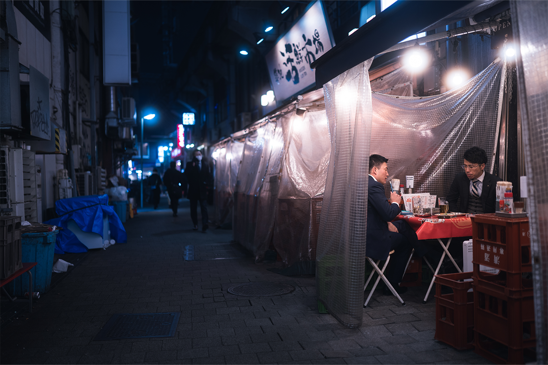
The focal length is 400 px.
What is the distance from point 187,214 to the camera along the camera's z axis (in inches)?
730

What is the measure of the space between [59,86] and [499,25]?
9.80 meters

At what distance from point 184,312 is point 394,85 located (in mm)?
4811

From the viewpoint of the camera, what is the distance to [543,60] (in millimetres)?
2168

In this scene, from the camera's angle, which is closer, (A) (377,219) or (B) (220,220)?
(A) (377,219)

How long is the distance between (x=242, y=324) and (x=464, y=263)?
268 cm

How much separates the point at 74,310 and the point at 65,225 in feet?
15.5

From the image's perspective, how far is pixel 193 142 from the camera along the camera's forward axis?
3262 cm

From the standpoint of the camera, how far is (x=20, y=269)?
16.0ft

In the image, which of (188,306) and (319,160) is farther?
(319,160)

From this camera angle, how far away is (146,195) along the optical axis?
1038 inches

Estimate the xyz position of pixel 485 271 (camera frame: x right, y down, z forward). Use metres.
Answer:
(2.03, 0.85, 3.84)

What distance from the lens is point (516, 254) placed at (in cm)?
325

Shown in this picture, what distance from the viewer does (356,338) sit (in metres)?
3.99

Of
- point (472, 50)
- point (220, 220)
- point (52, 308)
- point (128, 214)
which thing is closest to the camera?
point (52, 308)

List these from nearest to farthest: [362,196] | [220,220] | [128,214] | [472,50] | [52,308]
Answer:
[362,196], [52,308], [472,50], [220,220], [128,214]

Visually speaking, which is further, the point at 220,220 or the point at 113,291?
the point at 220,220

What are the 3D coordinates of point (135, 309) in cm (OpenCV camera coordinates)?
(-175, 160, 504)

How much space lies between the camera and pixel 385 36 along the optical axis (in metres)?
3.68

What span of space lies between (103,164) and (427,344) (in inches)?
729

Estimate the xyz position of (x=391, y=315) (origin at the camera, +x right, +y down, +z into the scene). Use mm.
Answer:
(1371, 1546, 4648)

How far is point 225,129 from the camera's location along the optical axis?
24.1 metres

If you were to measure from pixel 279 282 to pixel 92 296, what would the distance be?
8.96 ft
